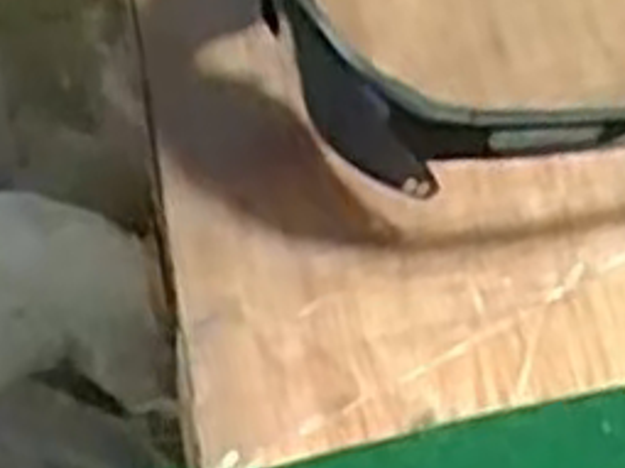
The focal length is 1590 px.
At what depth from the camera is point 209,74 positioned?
17.66 inches

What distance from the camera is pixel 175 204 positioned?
1.393ft

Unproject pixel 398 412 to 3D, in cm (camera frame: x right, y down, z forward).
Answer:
(2.0, 4.1, 37.2)

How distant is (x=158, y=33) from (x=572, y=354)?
16.3 cm

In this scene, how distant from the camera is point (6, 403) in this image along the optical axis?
3.166 ft

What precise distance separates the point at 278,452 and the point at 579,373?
0.072 metres

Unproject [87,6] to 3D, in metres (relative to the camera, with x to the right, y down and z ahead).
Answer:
(-0.161, -0.165, 1.167)

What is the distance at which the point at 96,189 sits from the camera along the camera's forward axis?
111.2cm

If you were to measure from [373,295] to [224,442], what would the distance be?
0.171 ft

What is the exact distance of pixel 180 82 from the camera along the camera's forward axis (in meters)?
0.449

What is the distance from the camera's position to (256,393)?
1.247 ft

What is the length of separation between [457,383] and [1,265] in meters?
0.669

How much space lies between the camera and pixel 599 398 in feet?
1.196

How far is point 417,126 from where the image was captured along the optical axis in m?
0.374

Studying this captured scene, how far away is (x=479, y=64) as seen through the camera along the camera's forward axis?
0.442 metres

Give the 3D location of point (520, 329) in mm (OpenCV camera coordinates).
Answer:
(50, 23, 381)
